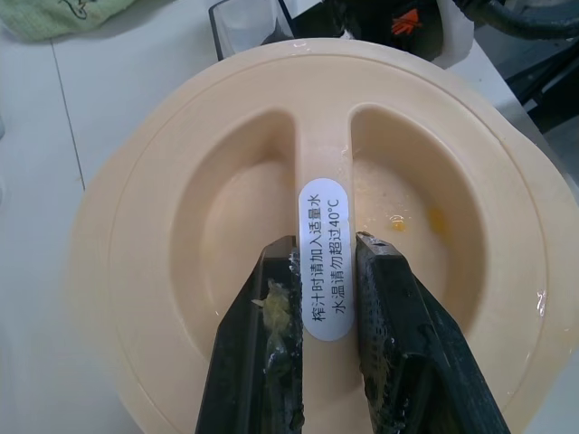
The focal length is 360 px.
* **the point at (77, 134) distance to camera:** 13 in.
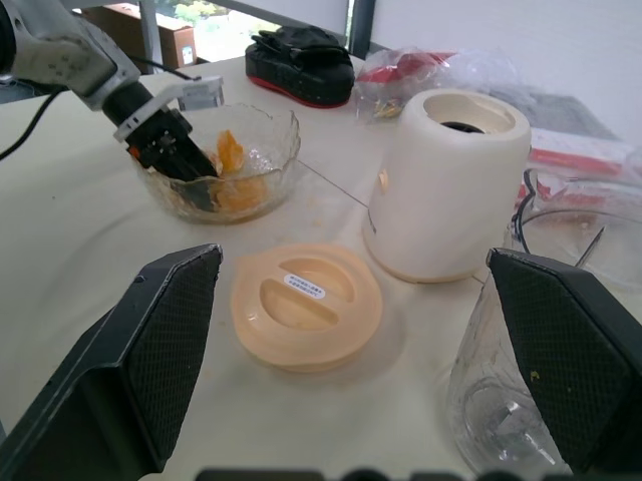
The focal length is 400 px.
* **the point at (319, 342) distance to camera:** 12 in.
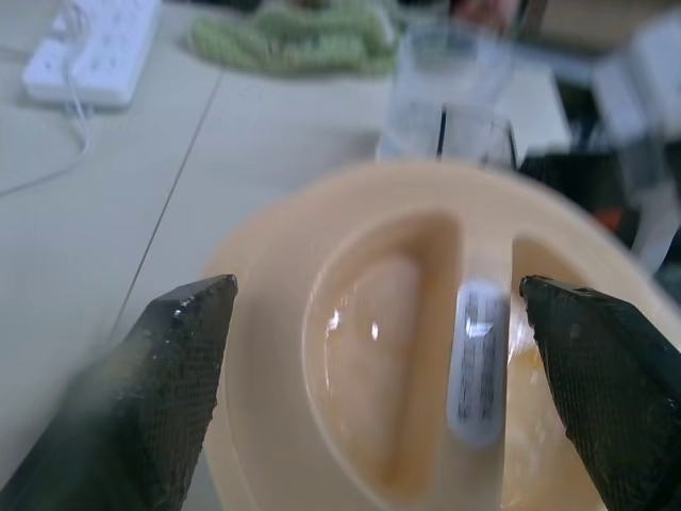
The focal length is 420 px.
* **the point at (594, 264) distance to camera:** 5 in.
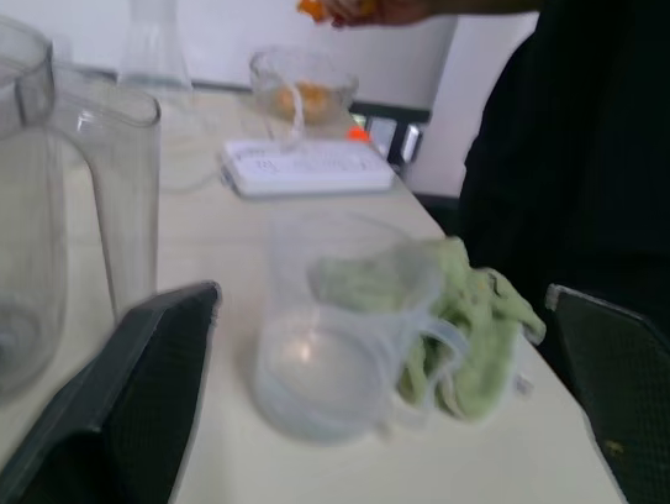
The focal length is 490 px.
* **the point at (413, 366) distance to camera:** 12 in.
